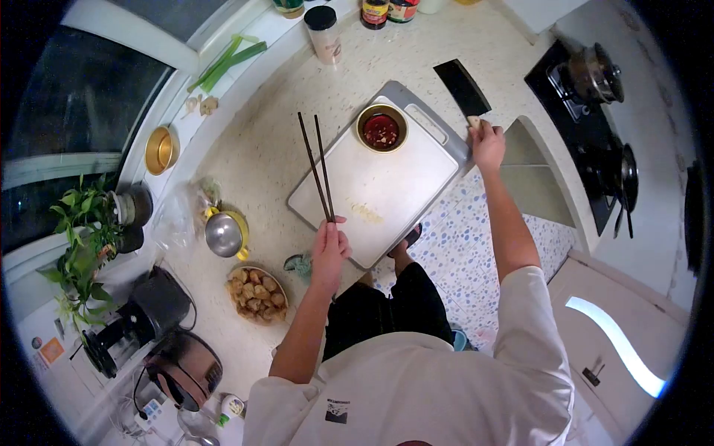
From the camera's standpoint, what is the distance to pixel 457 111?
516 millimetres

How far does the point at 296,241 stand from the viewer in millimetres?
597

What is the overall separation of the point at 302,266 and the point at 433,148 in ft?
1.457

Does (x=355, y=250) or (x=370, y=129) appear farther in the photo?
(x=355, y=250)

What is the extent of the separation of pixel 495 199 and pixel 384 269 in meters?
1.092

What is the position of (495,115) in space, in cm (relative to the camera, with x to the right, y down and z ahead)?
(41.7, -29.8, 51.9)

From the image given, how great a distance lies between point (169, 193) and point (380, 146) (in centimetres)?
58.0

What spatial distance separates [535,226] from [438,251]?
78.8 cm

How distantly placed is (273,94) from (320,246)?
0.420m

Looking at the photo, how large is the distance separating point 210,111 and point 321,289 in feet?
1.492

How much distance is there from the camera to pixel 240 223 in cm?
54.9

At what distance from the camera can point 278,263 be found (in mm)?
610

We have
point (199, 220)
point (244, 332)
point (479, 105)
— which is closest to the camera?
point (479, 105)

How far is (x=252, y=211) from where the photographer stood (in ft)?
1.941

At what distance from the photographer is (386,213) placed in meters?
0.566

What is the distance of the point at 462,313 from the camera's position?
145.3 centimetres

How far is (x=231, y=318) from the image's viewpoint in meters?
0.663

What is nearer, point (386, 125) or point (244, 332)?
point (386, 125)

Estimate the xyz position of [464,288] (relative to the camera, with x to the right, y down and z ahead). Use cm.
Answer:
(79.6, 49.7, 141.8)

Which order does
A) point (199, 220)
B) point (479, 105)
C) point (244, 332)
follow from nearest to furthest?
point (479, 105)
point (199, 220)
point (244, 332)

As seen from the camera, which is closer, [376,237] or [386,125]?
[386,125]

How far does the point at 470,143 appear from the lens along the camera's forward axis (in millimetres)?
518

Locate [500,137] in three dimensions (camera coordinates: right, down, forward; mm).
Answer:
(361, -193, 442)
